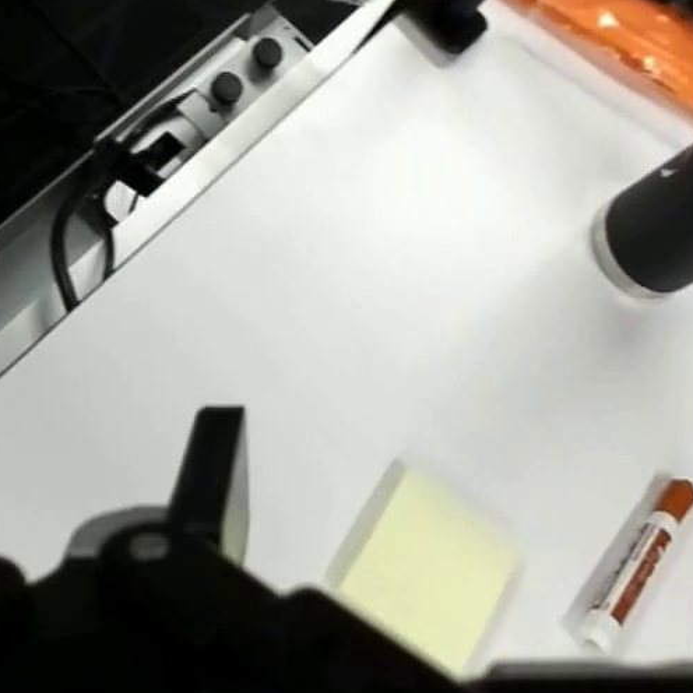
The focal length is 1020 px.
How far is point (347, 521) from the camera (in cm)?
51.5
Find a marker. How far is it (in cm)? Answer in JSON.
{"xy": [640, 560], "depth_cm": 54.9}
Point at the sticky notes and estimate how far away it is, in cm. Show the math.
Pixel: (429, 567)
Edge pixels: (358, 517), (505, 611)
Size in pixels = √((505 − 358)² + (611 − 517)²) = 174 px
Physical size ≈ 8.9 cm
Depth = focal length × physical size ÷ size in pixels = 1020 × 8.9 ÷ 174 = 52.2 cm
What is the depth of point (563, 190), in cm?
62.9
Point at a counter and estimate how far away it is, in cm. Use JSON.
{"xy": [343, 326], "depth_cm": 54.7}
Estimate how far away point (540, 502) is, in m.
0.556
